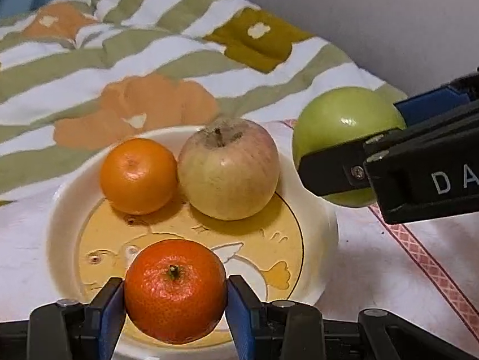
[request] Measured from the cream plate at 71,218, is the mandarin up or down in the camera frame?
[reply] Down
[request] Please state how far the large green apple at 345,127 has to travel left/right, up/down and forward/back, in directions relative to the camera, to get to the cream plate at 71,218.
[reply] 14.5 centimetres left, then 4.5 centimetres down, then 15.1 centimetres forward
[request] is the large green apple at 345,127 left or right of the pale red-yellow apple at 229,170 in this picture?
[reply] Right
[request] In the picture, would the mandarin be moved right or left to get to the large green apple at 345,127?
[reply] Right
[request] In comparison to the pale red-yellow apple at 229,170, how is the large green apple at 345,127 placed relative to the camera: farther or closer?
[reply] Closer
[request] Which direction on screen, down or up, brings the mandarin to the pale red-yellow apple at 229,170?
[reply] Up
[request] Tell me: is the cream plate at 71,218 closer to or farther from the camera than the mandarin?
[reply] Farther
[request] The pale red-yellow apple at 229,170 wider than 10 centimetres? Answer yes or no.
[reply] No
